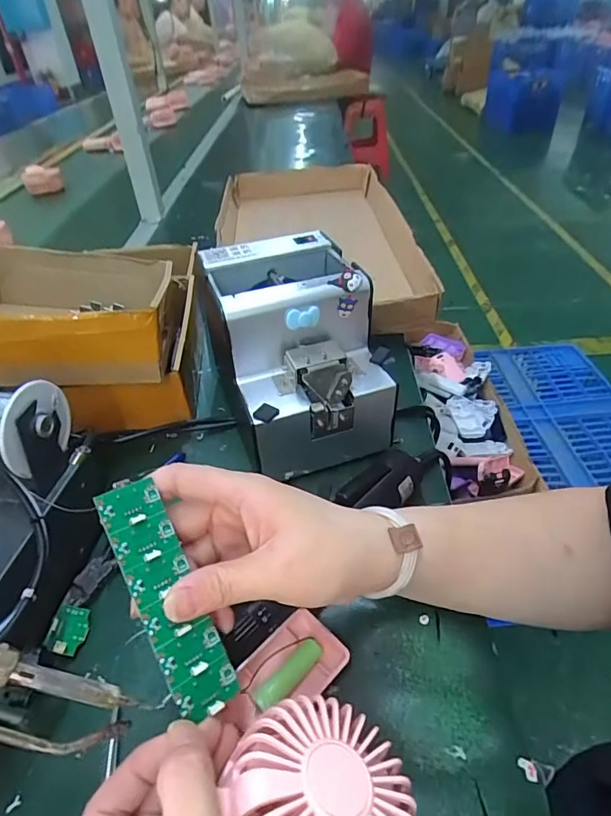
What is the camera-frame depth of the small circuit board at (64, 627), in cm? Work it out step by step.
Opposite edges: (79, 606), (58, 655)
Actual size parallel to the image plane ≈ 3.6 cm
Size in the image = √((79 - 58)² + (655 - 606)²) = 53 px
Focal length ≈ 470 px
Distance from the camera = focal length · actual size / size in the image = 470 · 3.6 / 53 = 31.9 cm
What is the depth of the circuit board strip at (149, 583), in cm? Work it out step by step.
Opposite edges: (121, 484), (217, 714)
Actual size parallel to the image plane ≈ 12.5 cm
Size in the image = √((217 - 121)² + (714 - 484)²) = 249 px
Distance from the camera = focal length · actual size / size in the image = 470 · 12.5 / 249 = 23.6 cm
